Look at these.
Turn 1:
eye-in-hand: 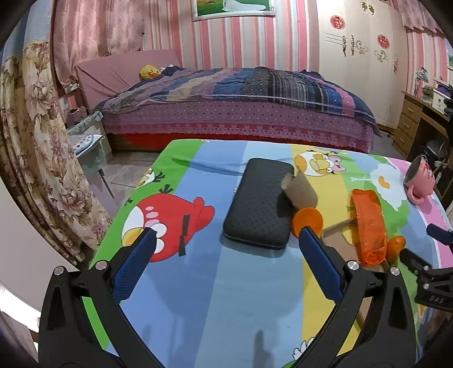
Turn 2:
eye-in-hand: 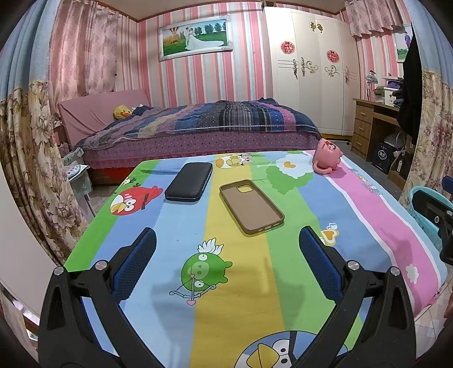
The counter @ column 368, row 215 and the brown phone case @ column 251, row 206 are 23.9 centimetres apart.
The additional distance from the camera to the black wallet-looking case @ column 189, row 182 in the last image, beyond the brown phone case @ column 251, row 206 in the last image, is 7.3 centimetres.
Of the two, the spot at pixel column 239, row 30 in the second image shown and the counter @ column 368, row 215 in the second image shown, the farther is the spot at pixel column 239, row 30 in the second image shown.
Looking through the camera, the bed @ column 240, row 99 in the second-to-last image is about 91.0 centimetres away.
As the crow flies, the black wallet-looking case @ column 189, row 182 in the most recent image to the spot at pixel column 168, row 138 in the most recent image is 91.4 centimetres.
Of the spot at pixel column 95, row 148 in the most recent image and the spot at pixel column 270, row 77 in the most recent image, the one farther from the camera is the spot at pixel column 270, row 77 in the most recent image.
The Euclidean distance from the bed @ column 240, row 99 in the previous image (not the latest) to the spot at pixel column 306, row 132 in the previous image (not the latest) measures 42.4 centimetres.
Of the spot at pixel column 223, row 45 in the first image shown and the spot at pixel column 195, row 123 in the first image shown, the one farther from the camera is the spot at pixel column 223, row 45 in the first image shown.
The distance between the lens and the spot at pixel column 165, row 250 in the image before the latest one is 19.1 centimetres.
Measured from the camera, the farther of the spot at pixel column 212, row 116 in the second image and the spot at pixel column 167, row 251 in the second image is the spot at pixel column 212, row 116 in the second image.
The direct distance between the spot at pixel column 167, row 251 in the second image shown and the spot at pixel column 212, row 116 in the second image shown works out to 111.4 centimetres.
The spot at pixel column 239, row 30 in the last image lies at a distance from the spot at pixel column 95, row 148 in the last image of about 288.7 centimetres.
